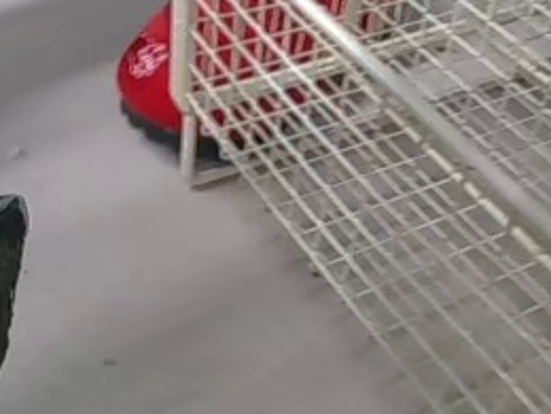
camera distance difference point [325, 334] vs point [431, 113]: 7.9 cm
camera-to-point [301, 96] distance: 29.3 cm
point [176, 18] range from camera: 24.4 cm
